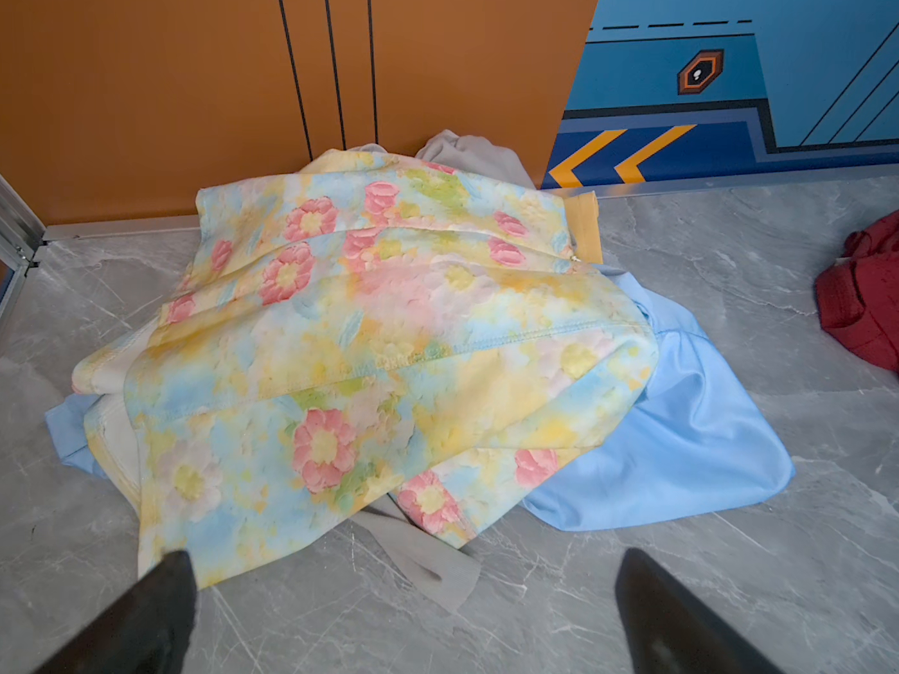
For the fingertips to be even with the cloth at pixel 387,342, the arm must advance 18.3cm.
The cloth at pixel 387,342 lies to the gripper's left.
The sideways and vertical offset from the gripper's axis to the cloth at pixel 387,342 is 1.2cm left and 4.4cm down.
